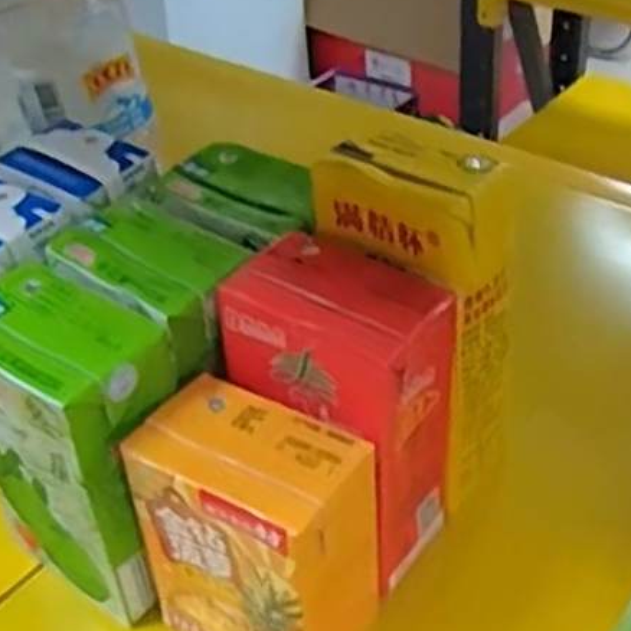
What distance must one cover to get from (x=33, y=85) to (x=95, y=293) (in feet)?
0.612

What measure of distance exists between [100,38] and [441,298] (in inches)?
10.31

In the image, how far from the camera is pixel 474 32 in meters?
1.988

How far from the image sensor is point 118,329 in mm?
316

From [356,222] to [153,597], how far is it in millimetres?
143

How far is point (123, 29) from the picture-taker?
49.5cm

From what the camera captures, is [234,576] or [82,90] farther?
[82,90]

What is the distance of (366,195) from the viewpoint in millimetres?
329

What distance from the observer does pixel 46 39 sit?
0.477 metres

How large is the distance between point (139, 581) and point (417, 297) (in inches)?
5.33

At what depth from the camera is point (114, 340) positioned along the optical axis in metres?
0.309

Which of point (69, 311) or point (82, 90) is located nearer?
point (69, 311)

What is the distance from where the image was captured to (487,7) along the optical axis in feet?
6.353

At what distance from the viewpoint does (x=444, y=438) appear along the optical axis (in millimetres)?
349

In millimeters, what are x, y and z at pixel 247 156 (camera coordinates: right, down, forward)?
(-25, -59, 382)

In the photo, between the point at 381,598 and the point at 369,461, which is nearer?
the point at 369,461

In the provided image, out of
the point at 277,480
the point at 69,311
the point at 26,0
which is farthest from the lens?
the point at 26,0

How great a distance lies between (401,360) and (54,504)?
0.425 ft

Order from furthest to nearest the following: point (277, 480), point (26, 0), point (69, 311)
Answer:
point (26, 0) → point (69, 311) → point (277, 480)

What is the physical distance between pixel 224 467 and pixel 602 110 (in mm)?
2073

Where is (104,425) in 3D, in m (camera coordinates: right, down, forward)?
(-0.062, 0.032, 0.306)

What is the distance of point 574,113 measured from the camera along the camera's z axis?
2.209m

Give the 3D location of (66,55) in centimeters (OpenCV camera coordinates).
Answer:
(-11.7, -12.2, 48.2)
